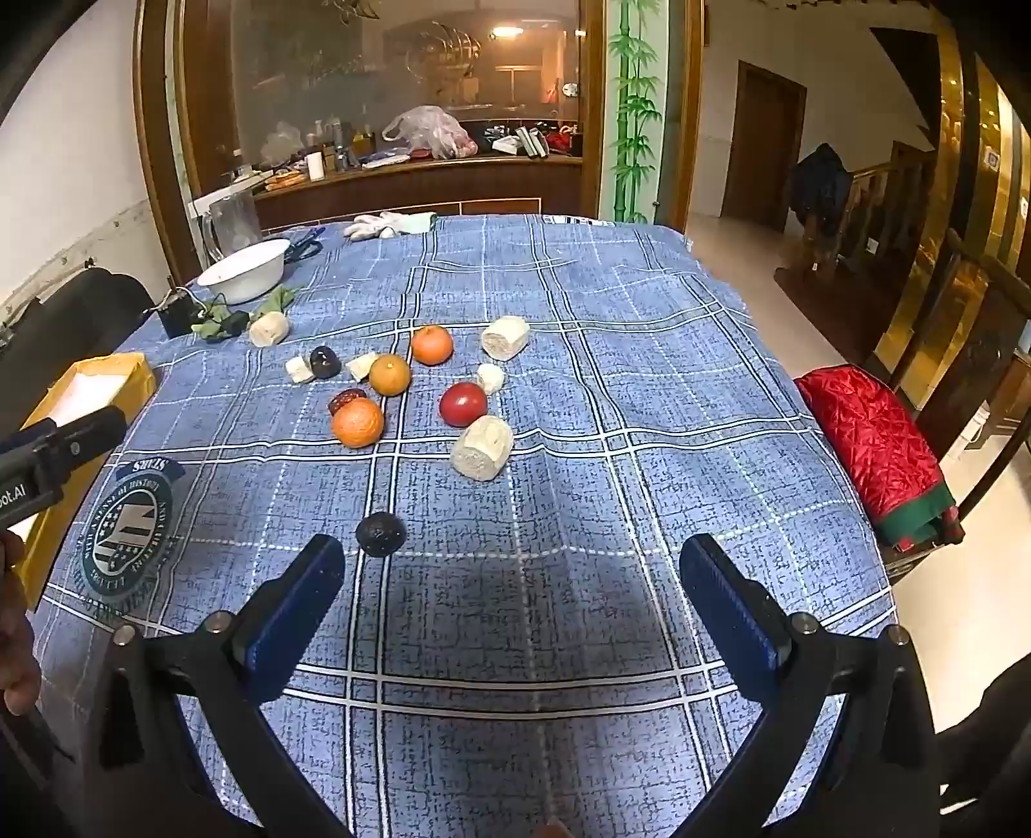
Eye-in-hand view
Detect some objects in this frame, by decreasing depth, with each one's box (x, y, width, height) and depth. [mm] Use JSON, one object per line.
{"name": "white glove", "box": [343, 215, 52, 27], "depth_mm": 591}
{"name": "white glove", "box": [380, 211, 56, 23], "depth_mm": 575}
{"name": "clear glass pitcher", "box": [201, 190, 61, 70], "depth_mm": 468}
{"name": "green leaf", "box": [250, 286, 45, 37], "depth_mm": 419}
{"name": "white bowl", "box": [197, 239, 93, 65], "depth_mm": 407}
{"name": "green leaf", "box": [205, 303, 26, 21], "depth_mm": 388}
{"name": "small white food chunk", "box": [248, 312, 41, 35], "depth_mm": 343}
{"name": "small white food chunk", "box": [481, 315, 49, 46], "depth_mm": 312}
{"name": "black round fruit", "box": [309, 346, 33, 33], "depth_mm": 305}
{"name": "small white food chunk", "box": [345, 351, 34, 31], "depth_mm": 300}
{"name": "small white food chunk", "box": [285, 356, 29, 28], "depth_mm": 297}
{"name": "small white food chunk", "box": [476, 363, 29, 32], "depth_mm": 292}
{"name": "red tomato", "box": [439, 382, 48, 45], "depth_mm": 258}
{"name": "small white food chunk", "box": [450, 415, 64, 67], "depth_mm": 220}
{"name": "black round fruit", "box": [355, 512, 52, 46], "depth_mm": 191}

